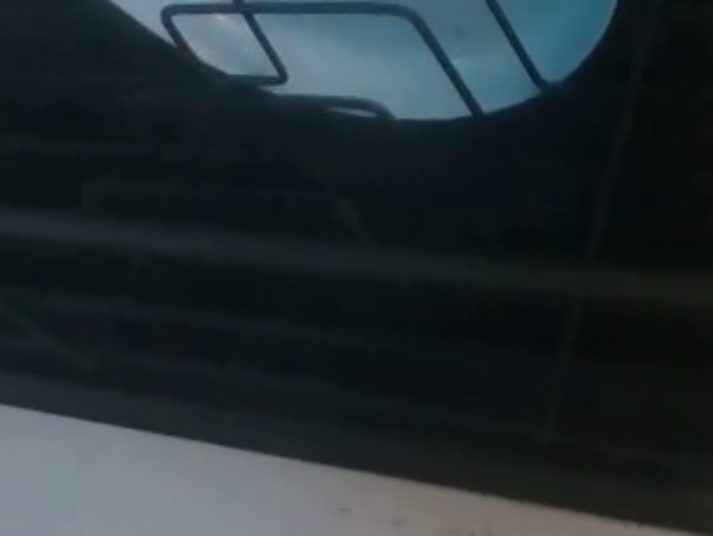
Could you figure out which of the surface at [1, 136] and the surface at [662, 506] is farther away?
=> the surface at [1, 136]
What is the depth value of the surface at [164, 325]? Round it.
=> 44 cm
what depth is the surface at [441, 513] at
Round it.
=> 41 cm
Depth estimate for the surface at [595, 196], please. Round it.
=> 41 cm
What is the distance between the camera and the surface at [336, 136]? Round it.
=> 46 cm
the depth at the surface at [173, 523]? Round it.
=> 44 cm
